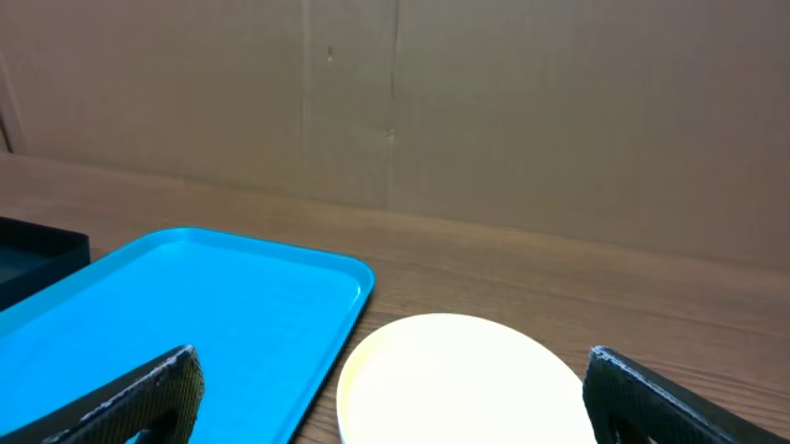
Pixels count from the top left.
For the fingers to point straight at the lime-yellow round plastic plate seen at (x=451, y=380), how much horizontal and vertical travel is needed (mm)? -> 48 millimeters to the right, 183 millimeters down
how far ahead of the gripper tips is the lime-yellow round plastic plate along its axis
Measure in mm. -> 171 millimeters
